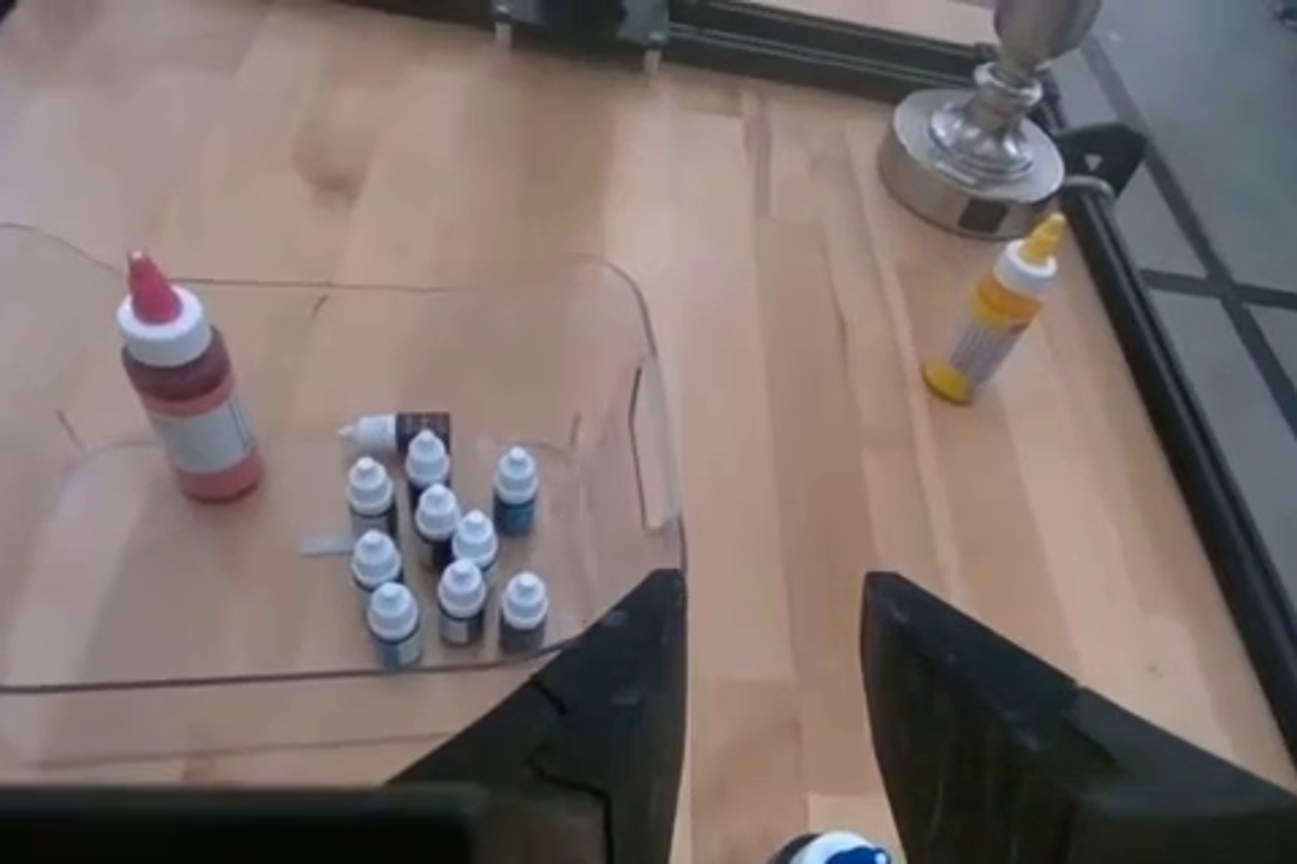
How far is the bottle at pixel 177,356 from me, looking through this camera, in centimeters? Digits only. 30.6
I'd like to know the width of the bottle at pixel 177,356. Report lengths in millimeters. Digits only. 33
